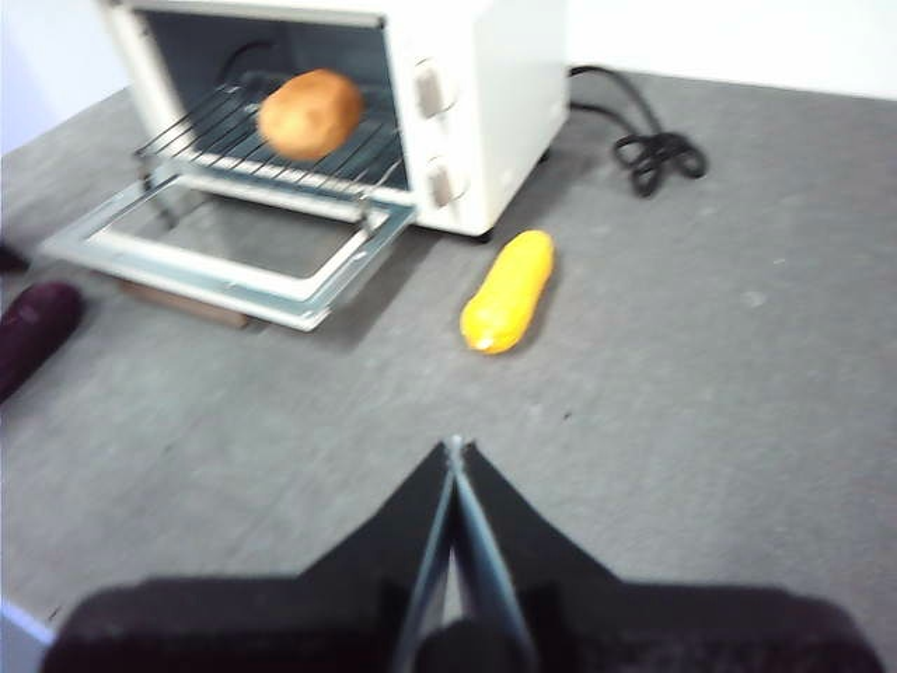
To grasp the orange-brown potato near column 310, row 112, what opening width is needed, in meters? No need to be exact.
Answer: Something like 0.09 m.
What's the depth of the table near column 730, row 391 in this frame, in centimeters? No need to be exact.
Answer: Around 43 cm.
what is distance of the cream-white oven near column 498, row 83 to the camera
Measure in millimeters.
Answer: I'd say 472 mm.
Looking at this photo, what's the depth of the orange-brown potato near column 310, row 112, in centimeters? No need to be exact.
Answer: About 50 cm.
